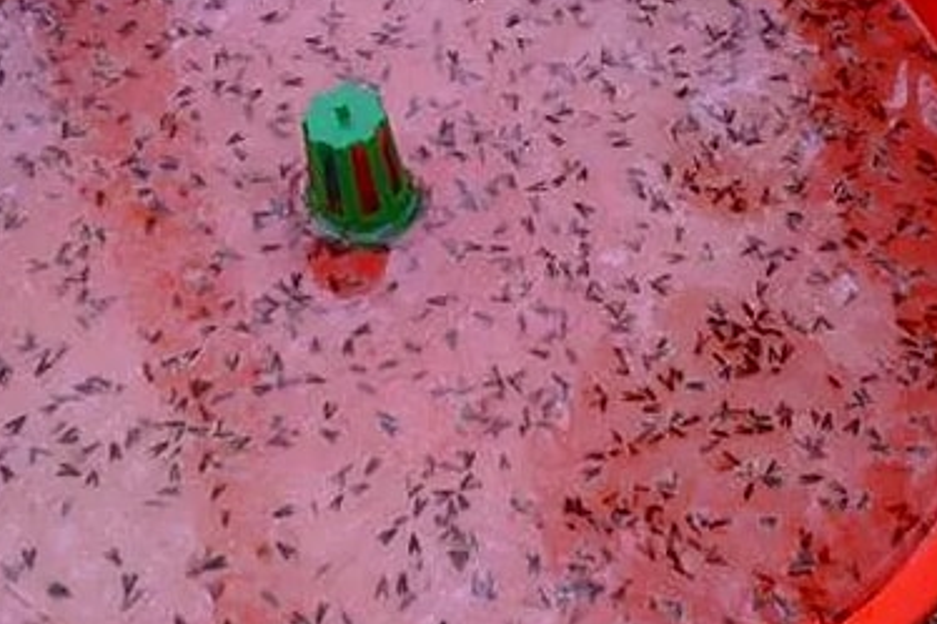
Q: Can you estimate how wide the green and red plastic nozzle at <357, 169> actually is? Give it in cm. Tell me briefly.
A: Approximately 2.8 cm.
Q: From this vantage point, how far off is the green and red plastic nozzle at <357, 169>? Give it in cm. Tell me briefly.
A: About 100.3 cm from the camera.
